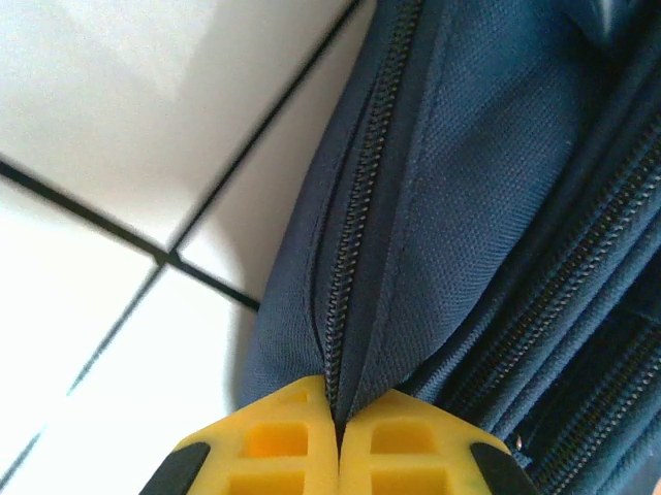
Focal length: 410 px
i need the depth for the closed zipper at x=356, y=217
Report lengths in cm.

8.2 cm.

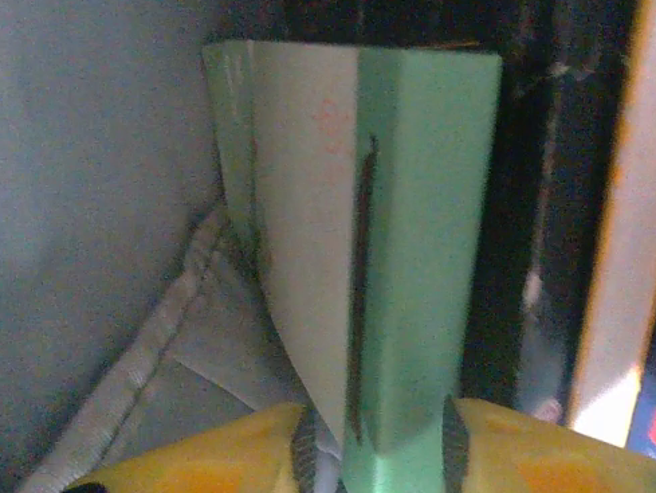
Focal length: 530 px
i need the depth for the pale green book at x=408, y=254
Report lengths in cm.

8.5 cm.

